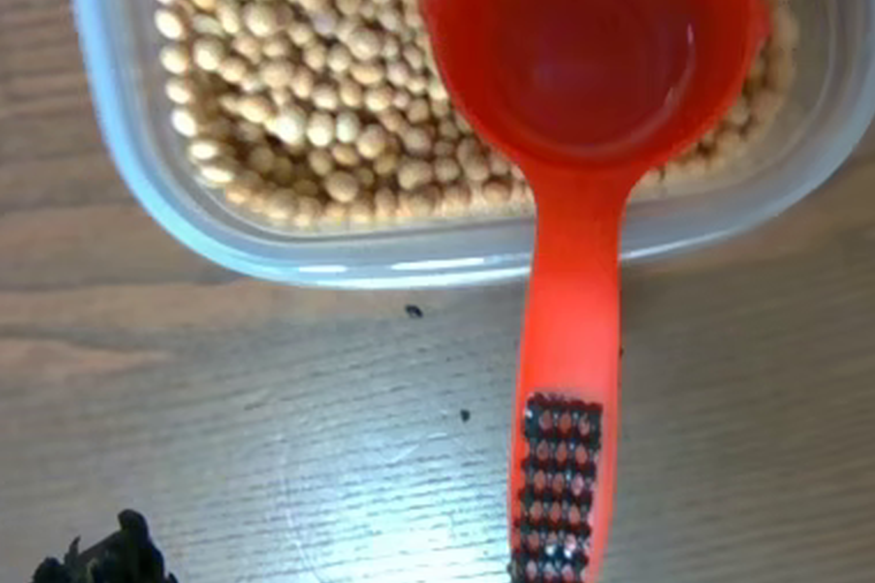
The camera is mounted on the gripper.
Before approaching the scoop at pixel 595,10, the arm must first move two centimetres right and six centimetres up.
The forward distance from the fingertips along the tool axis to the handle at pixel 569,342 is six centimetres.
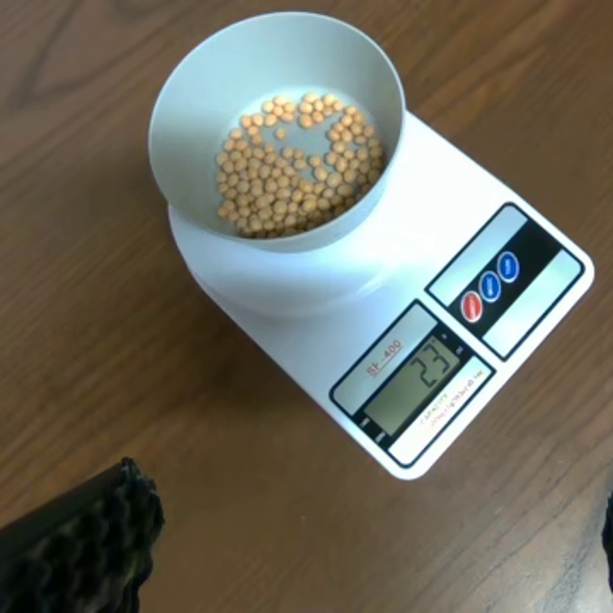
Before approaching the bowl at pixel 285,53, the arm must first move five centimetres left and six centimetres up.
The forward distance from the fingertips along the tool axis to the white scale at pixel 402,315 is eighteen centimetres.
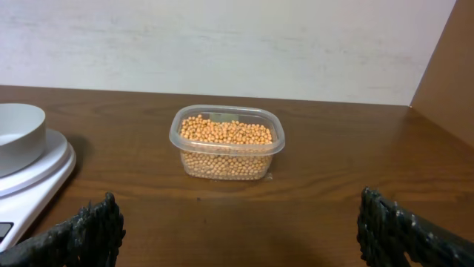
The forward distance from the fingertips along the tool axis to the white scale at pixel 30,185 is fifteen centimetres.
